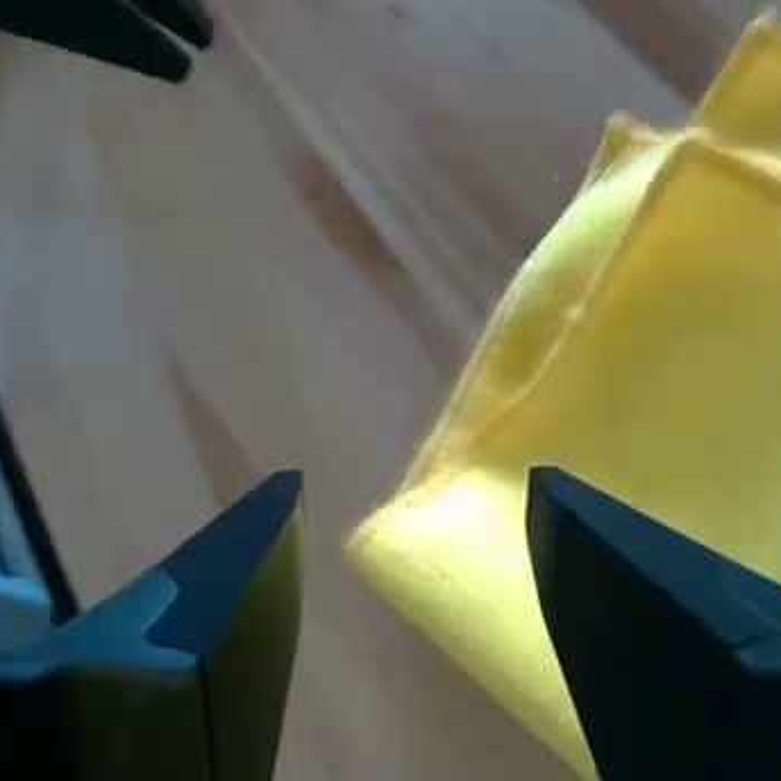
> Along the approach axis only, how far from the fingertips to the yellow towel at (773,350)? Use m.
approx. 0.062 meters
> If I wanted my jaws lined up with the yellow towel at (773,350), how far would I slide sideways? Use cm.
right by 8.5 centimeters
